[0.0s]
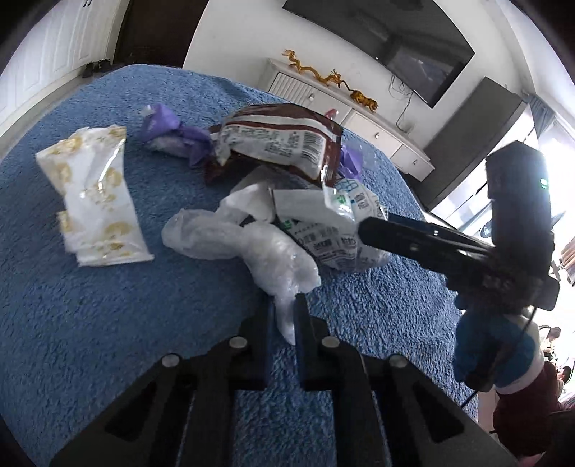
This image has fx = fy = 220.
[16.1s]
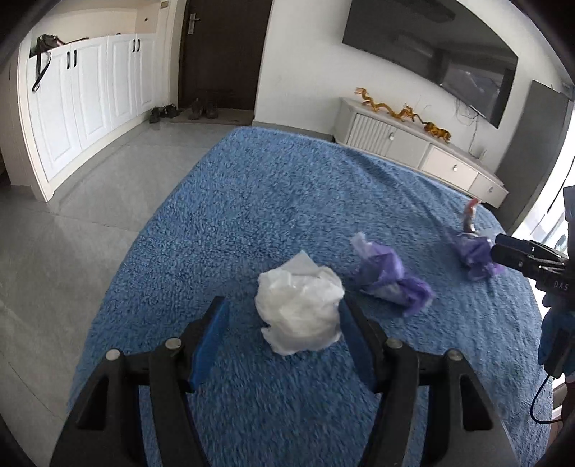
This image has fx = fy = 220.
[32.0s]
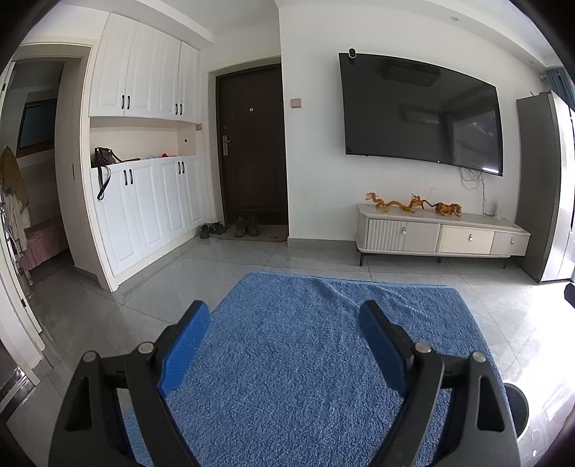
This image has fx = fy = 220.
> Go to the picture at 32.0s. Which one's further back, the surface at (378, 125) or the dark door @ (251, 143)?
the dark door @ (251, 143)
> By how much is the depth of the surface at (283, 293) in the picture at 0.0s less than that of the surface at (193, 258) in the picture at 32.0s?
174.8 centimetres
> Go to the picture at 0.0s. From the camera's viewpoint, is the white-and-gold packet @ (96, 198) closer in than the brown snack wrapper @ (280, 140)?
yes
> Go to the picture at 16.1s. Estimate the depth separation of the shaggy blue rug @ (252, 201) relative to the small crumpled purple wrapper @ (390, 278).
6.9 centimetres
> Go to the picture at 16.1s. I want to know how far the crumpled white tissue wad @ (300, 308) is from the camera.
11.5 centimetres
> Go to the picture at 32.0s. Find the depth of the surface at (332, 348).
34.8 centimetres
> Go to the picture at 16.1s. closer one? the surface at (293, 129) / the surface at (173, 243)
the surface at (173, 243)
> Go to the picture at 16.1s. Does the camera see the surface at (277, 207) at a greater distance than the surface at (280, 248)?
yes
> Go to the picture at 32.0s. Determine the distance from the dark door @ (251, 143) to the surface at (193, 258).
141.9 centimetres
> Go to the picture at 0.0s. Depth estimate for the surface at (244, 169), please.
17.0 centimetres
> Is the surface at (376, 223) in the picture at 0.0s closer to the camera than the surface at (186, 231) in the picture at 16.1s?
yes
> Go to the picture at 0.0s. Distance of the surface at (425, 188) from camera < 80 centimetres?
no
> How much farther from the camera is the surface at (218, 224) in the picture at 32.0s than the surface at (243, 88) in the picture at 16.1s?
74.0 centimetres
